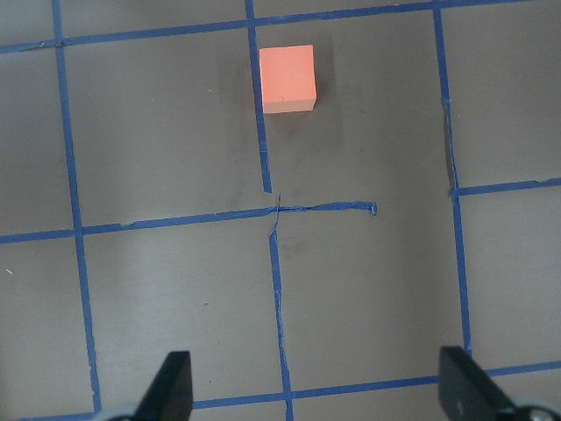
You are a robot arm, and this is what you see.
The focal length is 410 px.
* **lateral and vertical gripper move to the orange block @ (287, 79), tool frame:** 0.009 meters left, then 0.175 meters up
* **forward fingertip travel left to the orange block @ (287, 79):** 0.317 meters
